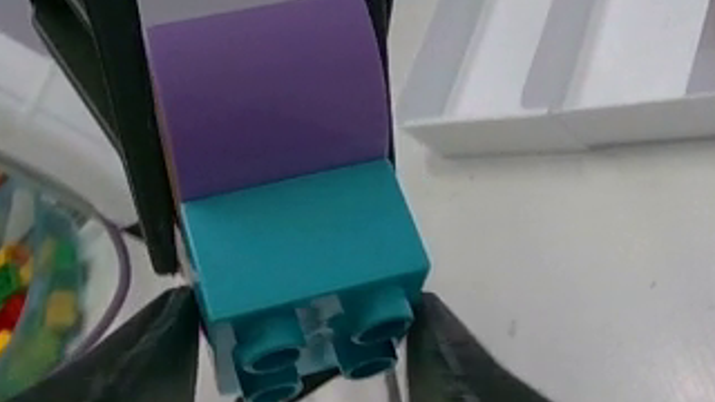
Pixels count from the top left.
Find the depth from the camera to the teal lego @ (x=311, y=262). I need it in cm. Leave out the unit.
12.1
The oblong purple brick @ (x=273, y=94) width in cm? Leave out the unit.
3.1
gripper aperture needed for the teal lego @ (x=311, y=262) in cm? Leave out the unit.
3.2
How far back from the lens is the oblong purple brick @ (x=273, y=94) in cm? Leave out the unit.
12.1
